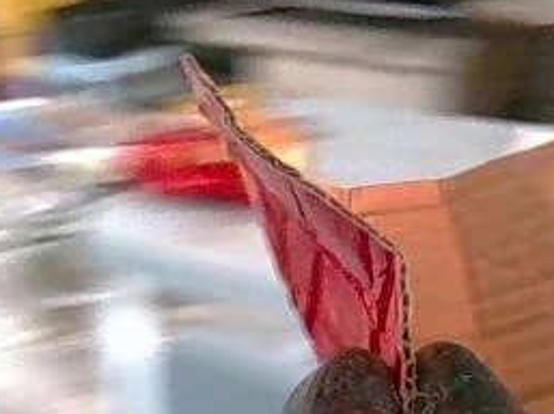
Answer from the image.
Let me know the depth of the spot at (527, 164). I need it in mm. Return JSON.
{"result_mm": 160}

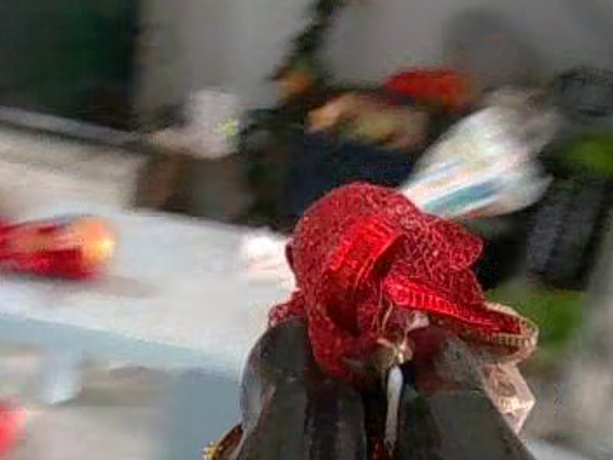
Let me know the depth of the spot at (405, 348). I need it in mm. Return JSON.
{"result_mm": 81}

